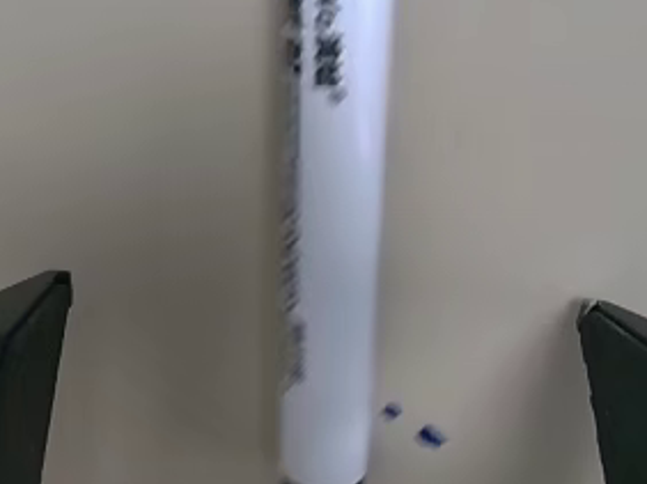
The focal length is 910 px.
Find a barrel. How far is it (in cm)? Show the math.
Position in the image: (333, 177)
Opposite edges: (281, 117), (387, 122)
Apparent span = √((387 − 281)² + (122 − 117)²) = 106 px
Actual span ≈ 1.4 cm
Depth = focal length × actual span ÷ apparent span = 910 × 1.4 ÷ 106 = 12.0 cm
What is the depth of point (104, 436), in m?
0.175
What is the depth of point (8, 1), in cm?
13.9
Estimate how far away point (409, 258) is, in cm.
13.6
